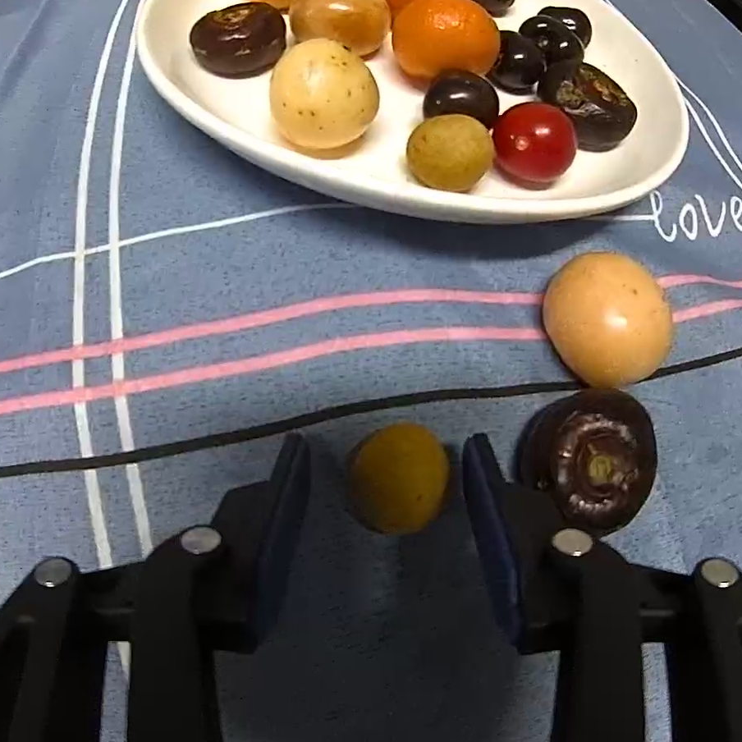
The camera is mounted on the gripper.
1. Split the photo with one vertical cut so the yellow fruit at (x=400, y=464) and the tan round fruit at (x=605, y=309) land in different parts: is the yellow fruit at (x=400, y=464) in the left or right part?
Left
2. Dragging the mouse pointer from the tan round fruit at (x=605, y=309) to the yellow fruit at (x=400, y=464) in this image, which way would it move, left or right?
Left
